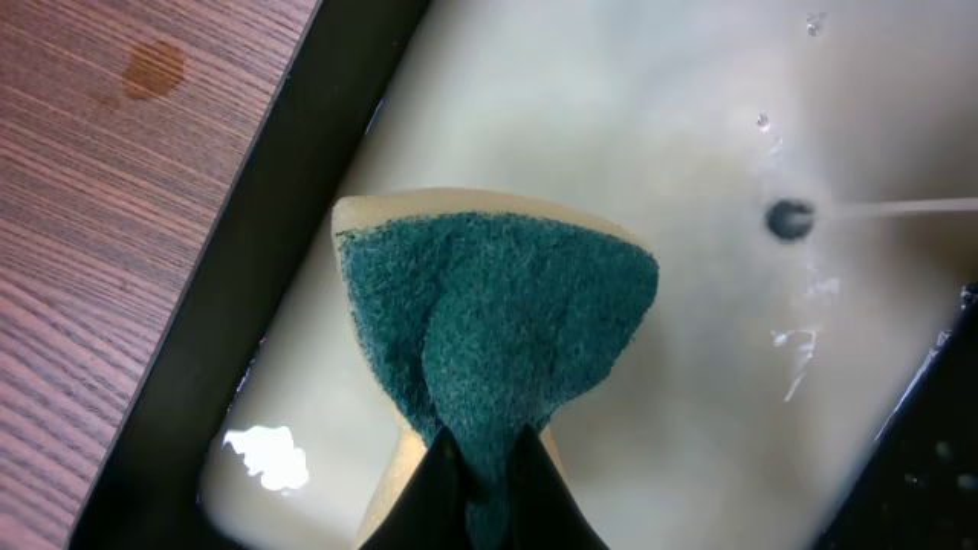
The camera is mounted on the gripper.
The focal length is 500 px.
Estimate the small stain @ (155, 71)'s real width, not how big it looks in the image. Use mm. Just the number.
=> 17
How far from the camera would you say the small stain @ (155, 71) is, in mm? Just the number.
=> 143
